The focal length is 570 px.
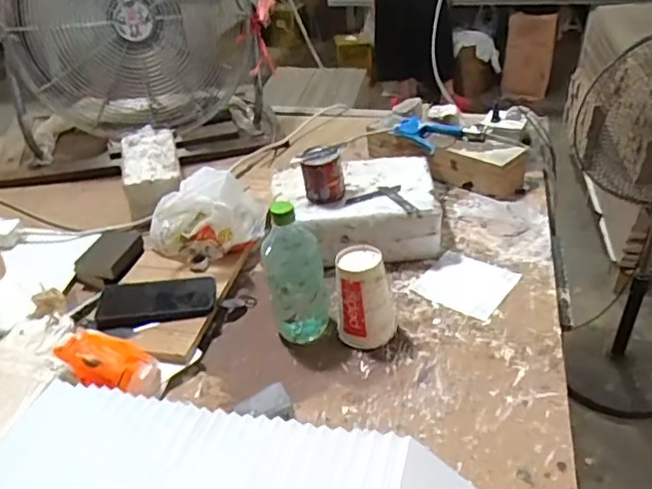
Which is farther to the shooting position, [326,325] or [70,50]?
[70,50]

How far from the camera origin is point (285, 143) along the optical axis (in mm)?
1332

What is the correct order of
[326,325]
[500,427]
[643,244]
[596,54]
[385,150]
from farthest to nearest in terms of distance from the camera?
1. [596,54]
2. [643,244]
3. [385,150]
4. [326,325]
5. [500,427]

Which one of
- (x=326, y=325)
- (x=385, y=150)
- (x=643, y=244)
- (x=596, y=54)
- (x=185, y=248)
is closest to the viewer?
(x=326, y=325)

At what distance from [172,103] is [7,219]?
19.48 inches

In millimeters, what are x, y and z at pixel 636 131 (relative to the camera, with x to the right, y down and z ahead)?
(955, -348, 1756)

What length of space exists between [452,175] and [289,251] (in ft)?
1.540

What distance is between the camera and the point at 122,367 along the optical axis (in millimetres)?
741

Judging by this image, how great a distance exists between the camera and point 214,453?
1.852 ft

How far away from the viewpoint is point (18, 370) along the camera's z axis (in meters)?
0.673

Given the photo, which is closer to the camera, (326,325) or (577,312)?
(326,325)

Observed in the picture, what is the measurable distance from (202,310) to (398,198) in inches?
13.64

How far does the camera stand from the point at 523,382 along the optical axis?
0.698m

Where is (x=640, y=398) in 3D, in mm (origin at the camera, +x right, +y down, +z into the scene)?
(860, 421, 1561)

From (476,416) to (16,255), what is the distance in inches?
32.95

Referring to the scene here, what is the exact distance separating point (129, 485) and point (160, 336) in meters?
0.265

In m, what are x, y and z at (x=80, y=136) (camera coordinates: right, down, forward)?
(-0.586, -0.258, 1.362)

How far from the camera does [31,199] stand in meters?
1.207

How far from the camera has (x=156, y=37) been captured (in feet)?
3.923

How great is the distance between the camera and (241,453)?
1.839 ft

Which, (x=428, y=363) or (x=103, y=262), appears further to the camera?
(x=103, y=262)

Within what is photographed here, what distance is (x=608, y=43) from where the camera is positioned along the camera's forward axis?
2.438m

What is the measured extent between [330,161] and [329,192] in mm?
51
